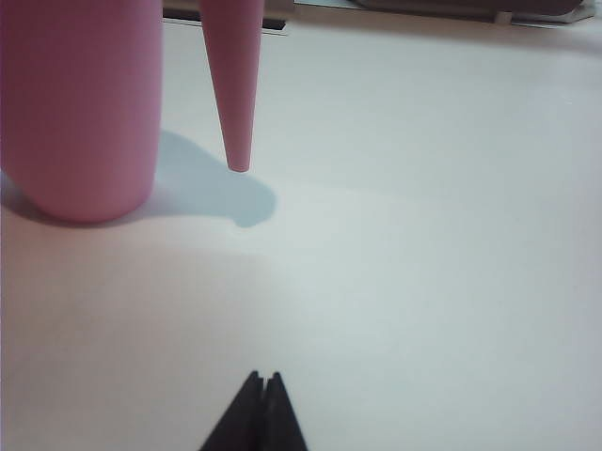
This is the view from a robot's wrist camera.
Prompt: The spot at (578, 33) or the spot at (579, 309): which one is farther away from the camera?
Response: the spot at (578, 33)

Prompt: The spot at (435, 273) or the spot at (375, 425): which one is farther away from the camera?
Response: the spot at (435, 273)

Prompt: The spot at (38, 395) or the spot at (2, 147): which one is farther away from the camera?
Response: the spot at (2, 147)

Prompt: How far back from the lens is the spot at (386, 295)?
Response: 25.7 cm

